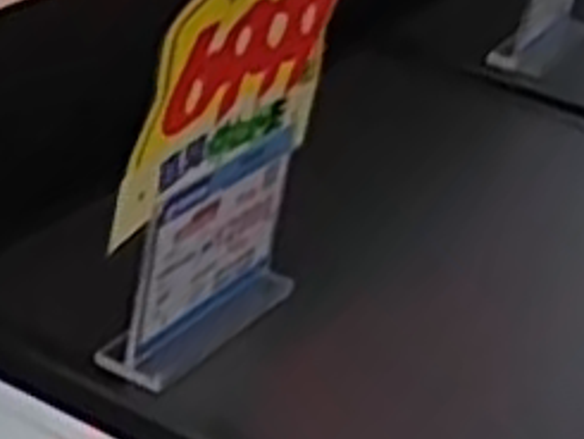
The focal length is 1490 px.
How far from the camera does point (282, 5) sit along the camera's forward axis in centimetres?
80.9

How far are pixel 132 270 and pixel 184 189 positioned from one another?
1.99 inches

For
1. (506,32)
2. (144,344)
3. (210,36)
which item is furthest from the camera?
(506,32)

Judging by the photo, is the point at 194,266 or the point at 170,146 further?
the point at 194,266

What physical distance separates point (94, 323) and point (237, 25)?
17.7 cm

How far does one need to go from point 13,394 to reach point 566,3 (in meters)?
0.882

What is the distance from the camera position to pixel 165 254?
787 millimetres

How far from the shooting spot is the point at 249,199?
859 millimetres

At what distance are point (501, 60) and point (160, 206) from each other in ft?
2.175

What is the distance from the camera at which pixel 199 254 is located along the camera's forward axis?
82.5cm

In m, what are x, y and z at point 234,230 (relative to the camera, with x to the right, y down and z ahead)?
(-0.033, 0.006, 0.857)

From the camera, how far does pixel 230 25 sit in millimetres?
746

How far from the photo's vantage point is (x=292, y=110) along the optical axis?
0.871m

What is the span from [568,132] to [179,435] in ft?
2.127

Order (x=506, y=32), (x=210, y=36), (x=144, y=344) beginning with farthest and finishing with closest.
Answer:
(x=506, y=32) > (x=144, y=344) > (x=210, y=36)

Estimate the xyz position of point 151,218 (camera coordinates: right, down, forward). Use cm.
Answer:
(-7.2, -0.1, 76.1)

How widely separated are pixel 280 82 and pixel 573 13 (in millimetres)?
727

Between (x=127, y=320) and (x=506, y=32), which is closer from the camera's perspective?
(x=127, y=320)

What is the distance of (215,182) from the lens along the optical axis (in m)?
0.804

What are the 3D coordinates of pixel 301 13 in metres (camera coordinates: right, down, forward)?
(0.005, -0.113, 0.821)

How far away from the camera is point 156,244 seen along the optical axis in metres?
0.778

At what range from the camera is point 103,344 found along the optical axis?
797 mm

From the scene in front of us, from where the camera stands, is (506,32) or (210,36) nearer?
(210,36)
